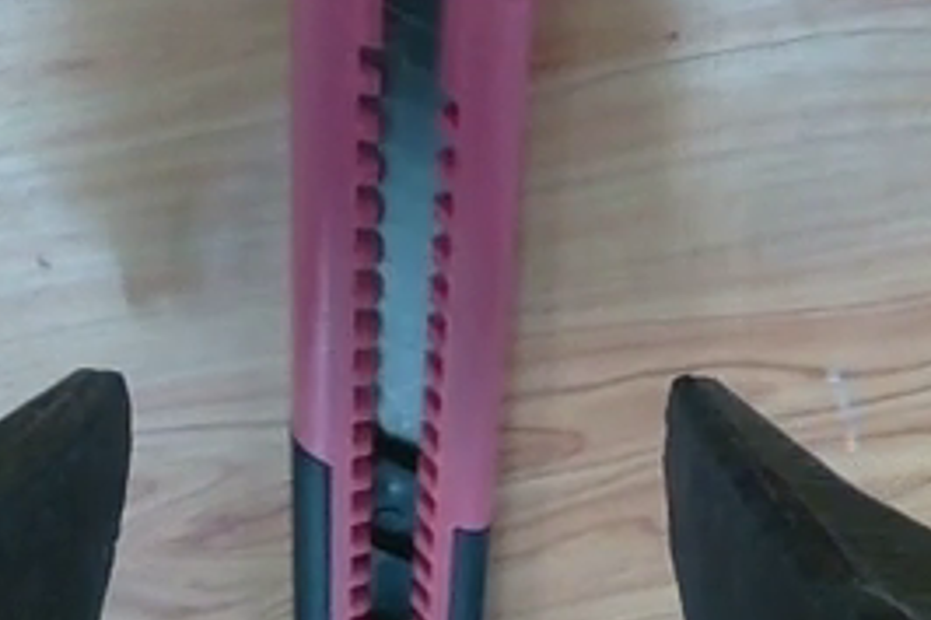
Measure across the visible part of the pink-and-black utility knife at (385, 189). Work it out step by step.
Physical size ≈ 2.3 cm
Edges: (295, 188), (519, 191)
Size in the image = √((519 - 295)² + (191 - 188)²) = 224 px
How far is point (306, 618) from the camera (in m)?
0.166
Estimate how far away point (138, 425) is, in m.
0.170
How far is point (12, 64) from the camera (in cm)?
14.3
